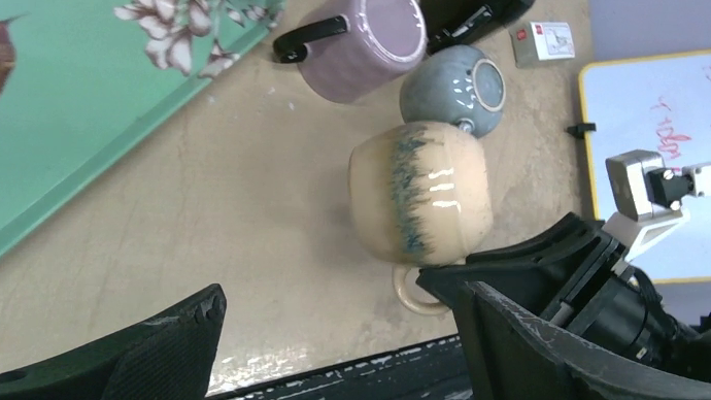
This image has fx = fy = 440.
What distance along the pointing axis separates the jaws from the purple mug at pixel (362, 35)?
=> Still 0.248 m.
